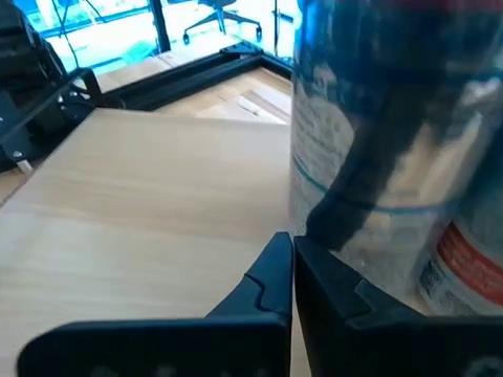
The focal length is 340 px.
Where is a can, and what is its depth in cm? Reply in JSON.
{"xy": [413, 66], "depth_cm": 7.1}
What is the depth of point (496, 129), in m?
0.084
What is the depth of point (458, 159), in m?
0.087
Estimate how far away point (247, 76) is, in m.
0.614
